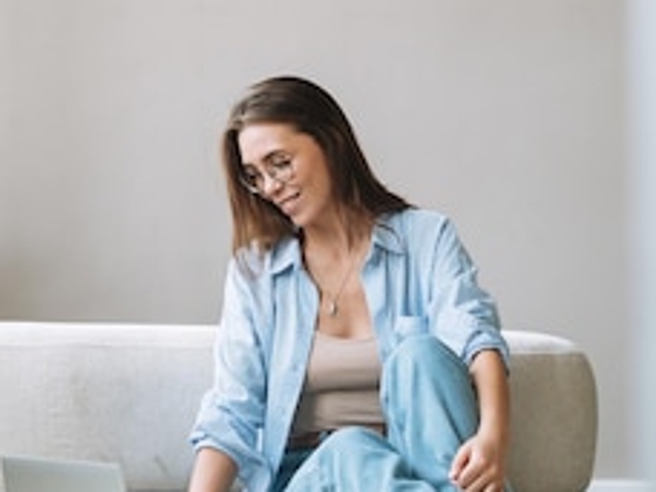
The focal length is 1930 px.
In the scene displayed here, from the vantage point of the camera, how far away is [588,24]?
416 cm

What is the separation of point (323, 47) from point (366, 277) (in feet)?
4.96

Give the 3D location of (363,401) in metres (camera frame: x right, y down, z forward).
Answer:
(0.05, 0.21, 2.68)

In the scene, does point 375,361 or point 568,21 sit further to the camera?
point 568,21

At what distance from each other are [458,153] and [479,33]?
0.26 meters

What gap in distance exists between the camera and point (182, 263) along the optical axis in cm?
407

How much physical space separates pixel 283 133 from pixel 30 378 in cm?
94

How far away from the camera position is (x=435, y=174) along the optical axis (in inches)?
162

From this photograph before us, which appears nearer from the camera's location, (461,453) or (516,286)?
(461,453)

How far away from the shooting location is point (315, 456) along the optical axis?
2504mm

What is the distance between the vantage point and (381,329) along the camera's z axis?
8.73 ft

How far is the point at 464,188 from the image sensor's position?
412 cm

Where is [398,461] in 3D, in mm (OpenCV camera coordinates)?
(85, 265, 2418)

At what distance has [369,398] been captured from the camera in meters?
2.68

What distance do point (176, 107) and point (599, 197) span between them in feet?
2.98

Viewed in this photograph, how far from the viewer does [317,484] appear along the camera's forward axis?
249 cm

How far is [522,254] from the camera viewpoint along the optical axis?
13.5 ft

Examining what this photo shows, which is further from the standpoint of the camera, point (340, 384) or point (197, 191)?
point (197, 191)

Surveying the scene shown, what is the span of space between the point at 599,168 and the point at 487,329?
1649mm

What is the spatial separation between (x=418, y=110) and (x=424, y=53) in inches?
4.8

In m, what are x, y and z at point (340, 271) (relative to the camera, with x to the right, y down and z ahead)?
(0.02, 0.04, 2.72)
